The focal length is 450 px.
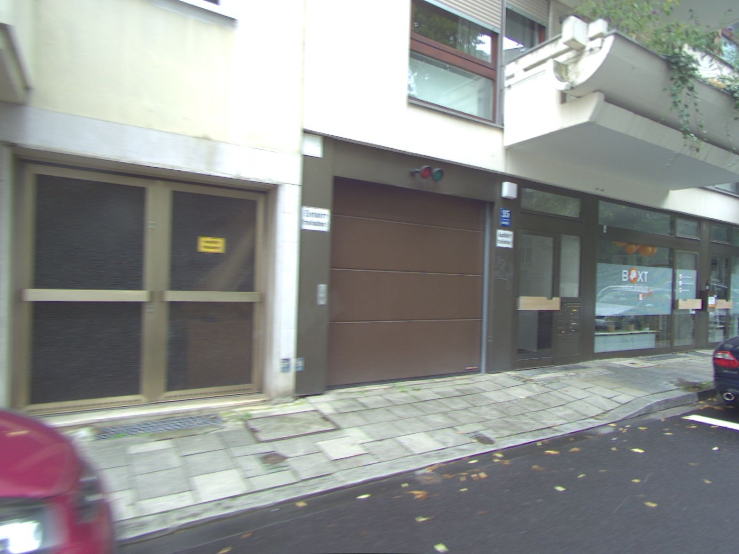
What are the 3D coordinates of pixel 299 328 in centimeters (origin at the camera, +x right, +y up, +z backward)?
(-76, -55, -500)

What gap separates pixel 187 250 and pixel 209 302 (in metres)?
0.59

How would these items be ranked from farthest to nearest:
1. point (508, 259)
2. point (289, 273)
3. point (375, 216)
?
point (508, 259)
point (375, 216)
point (289, 273)

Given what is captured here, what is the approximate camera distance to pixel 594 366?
7.17 m

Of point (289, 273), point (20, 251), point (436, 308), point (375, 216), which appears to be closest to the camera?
point (20, 251)

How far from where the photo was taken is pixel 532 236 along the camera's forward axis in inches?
341

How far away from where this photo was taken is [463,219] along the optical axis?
6621 mm

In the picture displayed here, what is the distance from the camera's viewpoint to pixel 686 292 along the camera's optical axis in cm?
990

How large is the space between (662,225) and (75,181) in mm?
11544

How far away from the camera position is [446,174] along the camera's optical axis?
6.15 meters

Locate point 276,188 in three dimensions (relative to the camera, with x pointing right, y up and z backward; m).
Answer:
(-0.98, 0.90, -4.82)

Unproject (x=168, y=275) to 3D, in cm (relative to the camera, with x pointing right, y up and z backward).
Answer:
(-201, 1, -456)

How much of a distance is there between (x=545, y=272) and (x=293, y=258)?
5.32 metres

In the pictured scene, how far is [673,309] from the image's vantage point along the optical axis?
965 cm

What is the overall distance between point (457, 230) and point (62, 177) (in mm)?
4696

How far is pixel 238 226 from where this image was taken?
5206 millimetres

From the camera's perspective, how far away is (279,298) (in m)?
4.88

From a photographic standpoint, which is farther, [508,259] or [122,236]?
[508,259]

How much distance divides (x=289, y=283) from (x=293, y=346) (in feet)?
2.21

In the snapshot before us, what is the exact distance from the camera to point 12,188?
387 centimetres

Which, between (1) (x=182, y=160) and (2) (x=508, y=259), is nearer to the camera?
(1) (x=182, y=160)

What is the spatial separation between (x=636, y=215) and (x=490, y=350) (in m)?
6.24

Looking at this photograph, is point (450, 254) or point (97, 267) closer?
point (97, 267)
